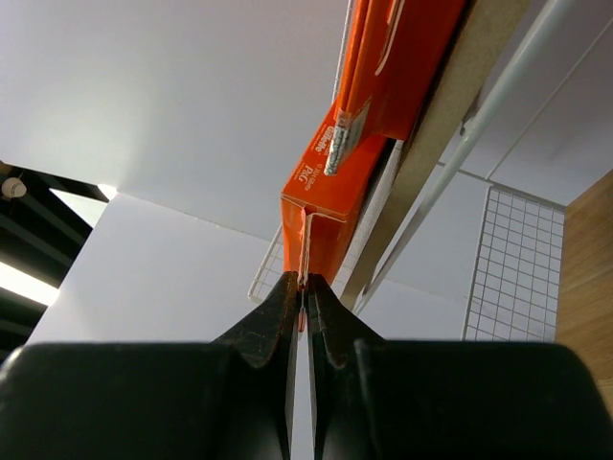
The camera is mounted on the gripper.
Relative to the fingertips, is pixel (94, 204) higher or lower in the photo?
Higher
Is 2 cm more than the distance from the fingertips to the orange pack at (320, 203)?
No
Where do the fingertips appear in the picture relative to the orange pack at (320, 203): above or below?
Below
